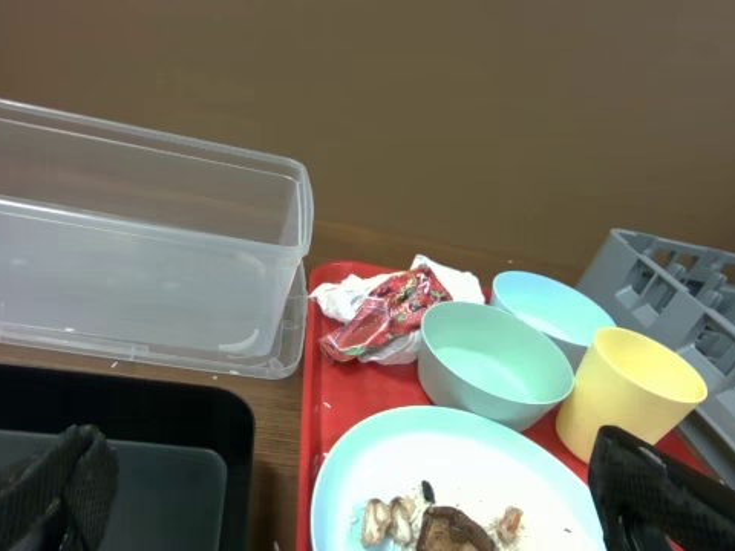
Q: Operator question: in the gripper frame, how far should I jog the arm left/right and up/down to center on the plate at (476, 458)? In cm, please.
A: Right: 8.3cm; down: 18.1cm.
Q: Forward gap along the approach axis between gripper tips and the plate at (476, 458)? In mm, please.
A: 172mm.
